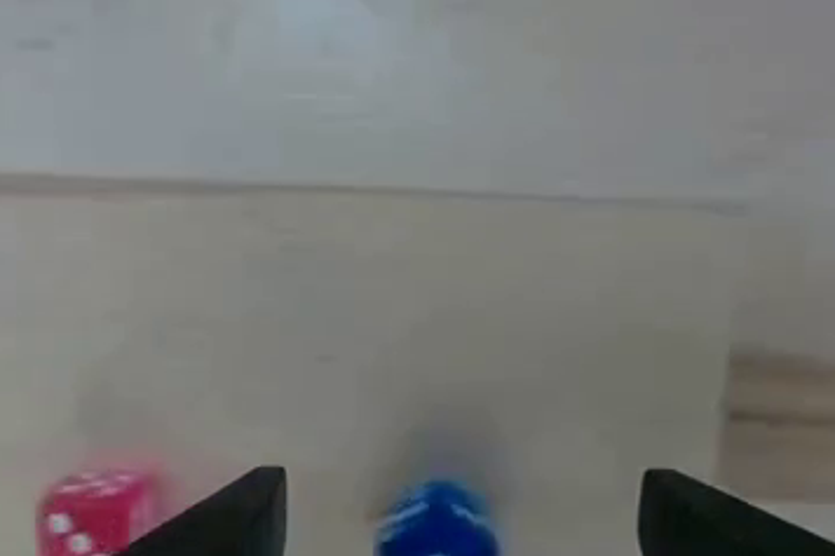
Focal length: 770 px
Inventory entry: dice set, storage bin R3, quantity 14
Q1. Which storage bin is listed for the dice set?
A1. Bin R3

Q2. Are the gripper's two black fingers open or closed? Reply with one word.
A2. Open

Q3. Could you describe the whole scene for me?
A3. A pale, blurry surface fills most of the view, with a thin line running across it and a patch of brown wood-like material at the right. At the bottom, a pinkish-red die sits to the left and a shiny blue object lies between two black gripper fingers.

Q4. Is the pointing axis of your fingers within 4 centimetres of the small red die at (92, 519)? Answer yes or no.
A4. no

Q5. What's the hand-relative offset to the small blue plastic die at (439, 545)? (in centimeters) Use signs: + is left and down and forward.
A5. [0.4, 0.7, -0.2]

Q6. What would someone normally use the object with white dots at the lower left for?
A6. Rolling random numbers in games

